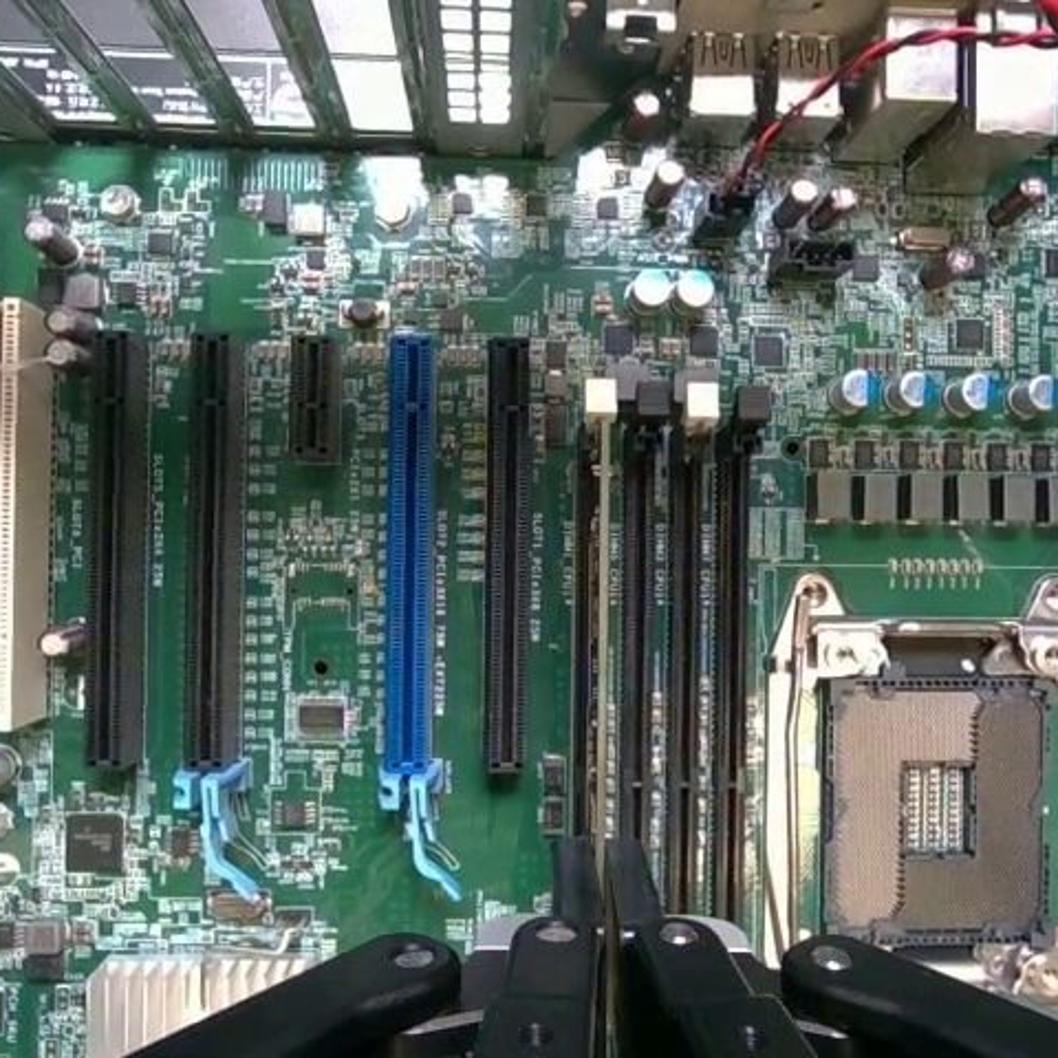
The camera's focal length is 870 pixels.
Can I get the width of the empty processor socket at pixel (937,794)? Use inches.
1.9 inches

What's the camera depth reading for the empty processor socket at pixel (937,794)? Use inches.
7.6 inches

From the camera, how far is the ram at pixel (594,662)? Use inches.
7.4 inches

